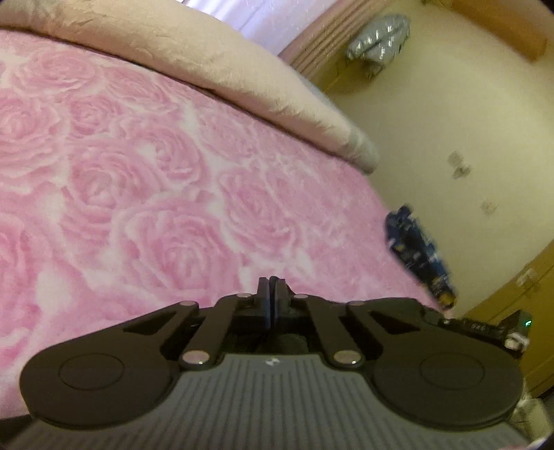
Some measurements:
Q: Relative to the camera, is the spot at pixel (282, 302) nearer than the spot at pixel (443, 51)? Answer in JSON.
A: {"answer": true}
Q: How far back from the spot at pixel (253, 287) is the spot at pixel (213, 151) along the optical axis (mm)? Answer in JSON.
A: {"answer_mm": 111}
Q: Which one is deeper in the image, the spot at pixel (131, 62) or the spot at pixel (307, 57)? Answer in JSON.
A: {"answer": "spot at pixel (307, 57)"}
